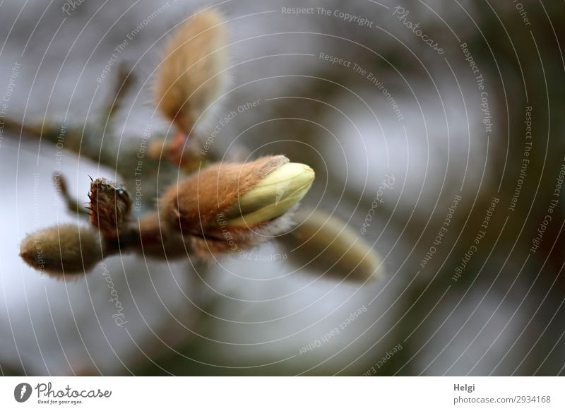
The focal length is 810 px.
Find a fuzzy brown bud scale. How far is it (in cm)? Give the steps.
Position in the image: (191, 70)
Edge pixels: (177, 126), (211, 9)
Apparent size = sqrt((211 - 177)**2 + (126 - 9)**2) = 122 px
Actual size ~ 2.6 cm
Depth = focal length * actual size / apparent size = 810 * 2.6 / 122 = 17.3 cm
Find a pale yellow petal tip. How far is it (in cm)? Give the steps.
Position in the image: (272, 195)
Edge pixels: (227, 224), (312, 169)
Apparent size = sqrt((312 - 227)**2 + (224 - 169)**2) = 101 px
Actual size ~ 1.8 cm
Depth = focal length * actual size / apparent size = 810 * 1.8 / 101 = 14.4 cm
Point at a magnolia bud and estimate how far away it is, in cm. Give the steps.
Position in the image: (236, 202)
Edge pixels: (165, 222), (312, 179)
Apparent size = sqrt((312 - 165)**2 + (222 - 179)**2) = 153 px
Actual size ~ 2.8 cm
Depth = focal length * actual size / apparent size = 810 * 2.8 / 153 = 14.8 cm
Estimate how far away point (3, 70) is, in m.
0.197
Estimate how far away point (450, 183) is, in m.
0.213
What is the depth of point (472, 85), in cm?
21.5
